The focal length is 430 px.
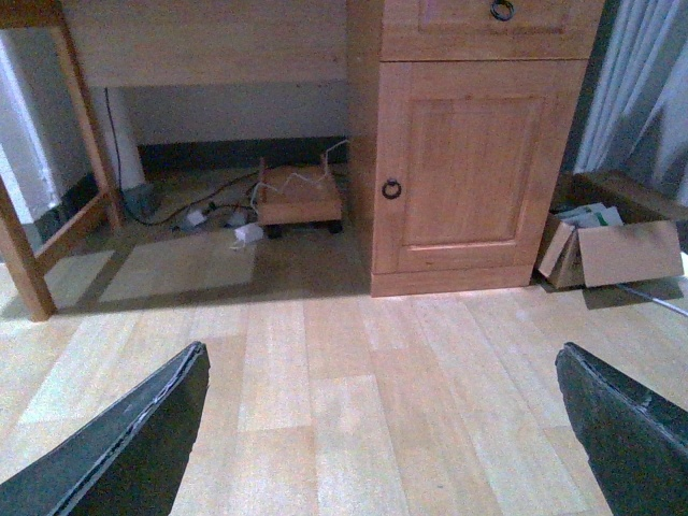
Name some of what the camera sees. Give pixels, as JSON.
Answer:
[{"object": "open cardboard box", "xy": [607, 242]}]

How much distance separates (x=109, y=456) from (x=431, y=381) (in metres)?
0.80

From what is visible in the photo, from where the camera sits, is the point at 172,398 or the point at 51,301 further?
the point at 51,301

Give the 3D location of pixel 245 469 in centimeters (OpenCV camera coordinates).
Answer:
(-15.4, 32.3, 66.6)

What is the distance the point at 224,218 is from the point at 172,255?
0.815 ft

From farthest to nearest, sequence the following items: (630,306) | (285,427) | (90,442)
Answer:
(630,306) > (285,427) > (90,442)

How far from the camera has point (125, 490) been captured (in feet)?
0.23

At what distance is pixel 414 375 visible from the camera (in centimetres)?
83.2

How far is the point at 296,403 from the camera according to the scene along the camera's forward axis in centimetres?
77.7

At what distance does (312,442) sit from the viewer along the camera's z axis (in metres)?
0.71

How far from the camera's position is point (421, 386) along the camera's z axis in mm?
808

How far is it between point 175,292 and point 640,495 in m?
1.11

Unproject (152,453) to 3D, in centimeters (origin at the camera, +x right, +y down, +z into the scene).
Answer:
(-3.4, 3.4, 7.6)

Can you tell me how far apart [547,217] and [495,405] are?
18.87 inches

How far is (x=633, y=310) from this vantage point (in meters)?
0.98

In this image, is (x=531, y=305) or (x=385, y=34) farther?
(x=531, y=305)

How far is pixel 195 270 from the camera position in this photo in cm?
117.5

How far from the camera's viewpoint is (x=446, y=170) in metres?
0.91
